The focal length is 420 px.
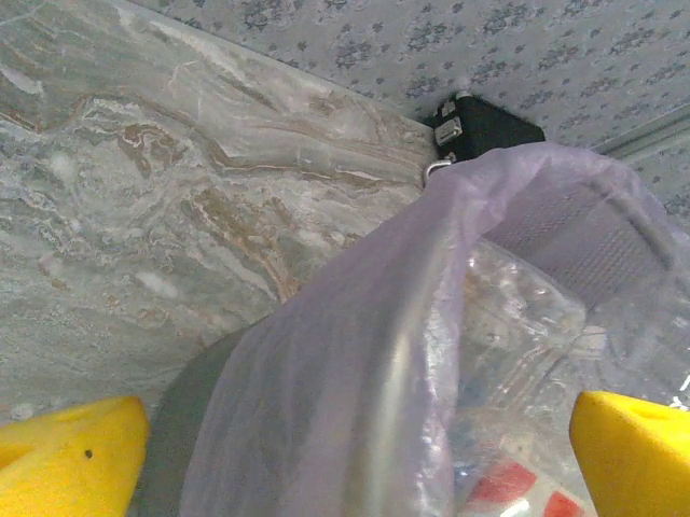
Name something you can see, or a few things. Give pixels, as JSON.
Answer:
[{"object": "lavender liner", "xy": [325, 357]}]

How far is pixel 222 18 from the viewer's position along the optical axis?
430 mm

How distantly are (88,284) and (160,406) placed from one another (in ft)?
0.333

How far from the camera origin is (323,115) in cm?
48.9

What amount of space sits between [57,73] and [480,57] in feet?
1.476

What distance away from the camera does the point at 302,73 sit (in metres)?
0.488

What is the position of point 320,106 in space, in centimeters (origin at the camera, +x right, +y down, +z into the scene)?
(-3.4, -17.8, 49.0)

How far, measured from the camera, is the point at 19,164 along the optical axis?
11.65 inches

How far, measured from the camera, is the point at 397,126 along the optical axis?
565mm

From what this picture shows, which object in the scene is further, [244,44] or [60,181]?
[244,44]

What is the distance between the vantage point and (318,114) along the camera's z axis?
48.3 cm

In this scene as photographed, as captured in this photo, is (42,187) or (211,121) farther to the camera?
(211,121)

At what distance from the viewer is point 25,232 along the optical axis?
11.28 inches

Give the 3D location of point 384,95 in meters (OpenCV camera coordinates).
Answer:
(0.046, -0.222, 0.572)

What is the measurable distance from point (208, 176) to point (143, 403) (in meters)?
0.196

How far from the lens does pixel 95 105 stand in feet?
1.110

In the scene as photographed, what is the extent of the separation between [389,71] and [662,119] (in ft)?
1.625

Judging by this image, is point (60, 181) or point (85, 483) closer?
point (85, 483)
